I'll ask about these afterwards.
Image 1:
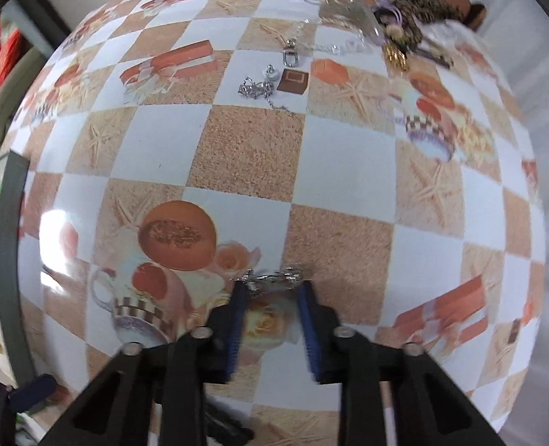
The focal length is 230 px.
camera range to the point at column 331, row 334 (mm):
78
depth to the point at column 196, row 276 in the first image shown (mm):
131
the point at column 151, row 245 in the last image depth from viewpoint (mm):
134
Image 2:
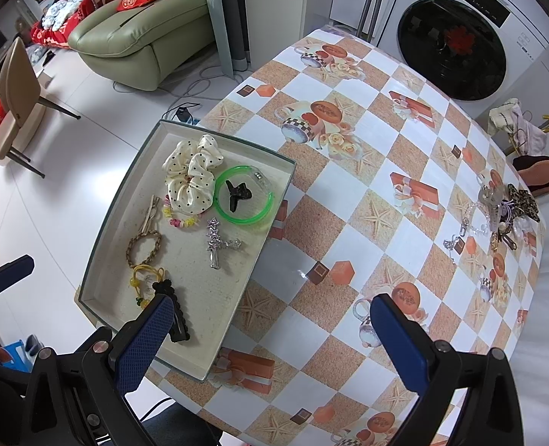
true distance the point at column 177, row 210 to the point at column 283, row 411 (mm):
305
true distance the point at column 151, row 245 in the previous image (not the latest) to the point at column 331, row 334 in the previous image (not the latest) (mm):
117
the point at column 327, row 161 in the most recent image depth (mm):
323
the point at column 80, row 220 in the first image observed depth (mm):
137
